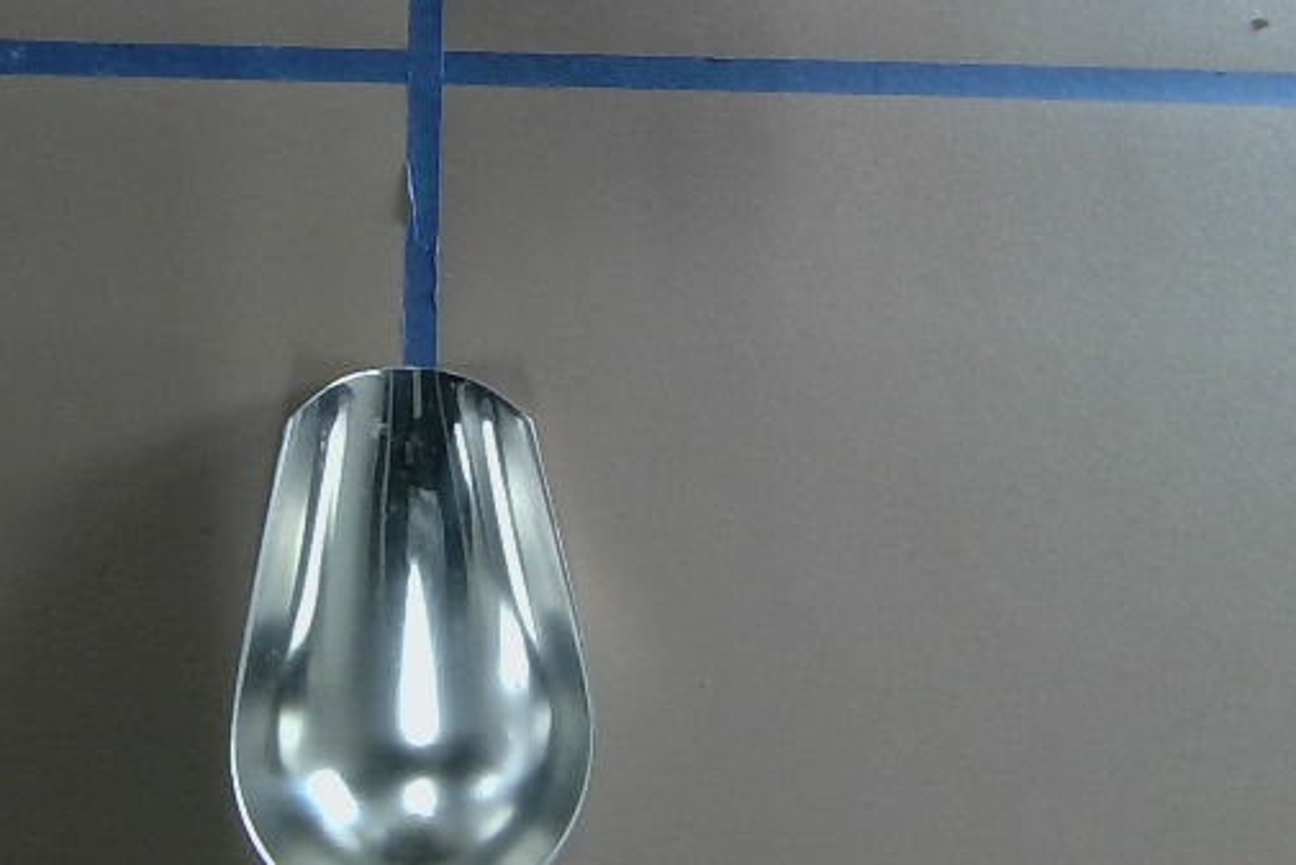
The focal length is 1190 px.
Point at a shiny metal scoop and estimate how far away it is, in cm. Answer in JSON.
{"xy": [411, 727], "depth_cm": 32.7}
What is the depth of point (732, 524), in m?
0.36
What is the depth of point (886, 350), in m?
0.36
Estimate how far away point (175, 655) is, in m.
0.35
